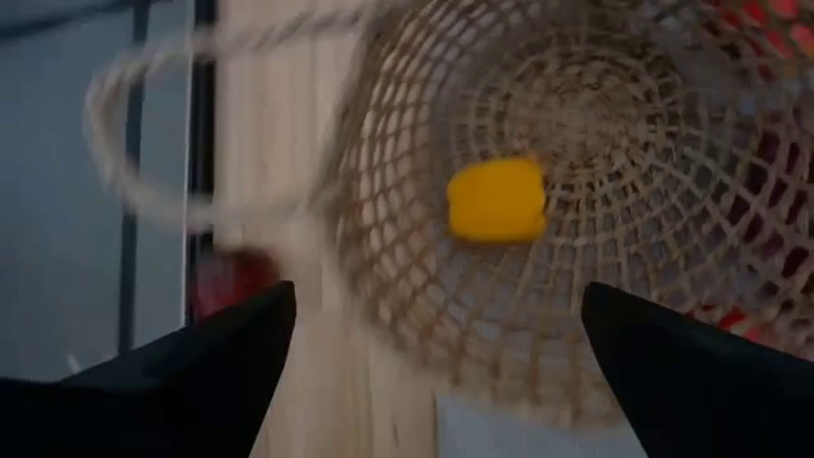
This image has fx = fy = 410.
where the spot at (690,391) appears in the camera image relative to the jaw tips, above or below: below
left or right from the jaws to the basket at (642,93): right
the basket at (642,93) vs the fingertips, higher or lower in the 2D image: higher
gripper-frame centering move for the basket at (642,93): 20.0 centimeters right; 4.7 centimeters up
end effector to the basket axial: 29.6 centimeters
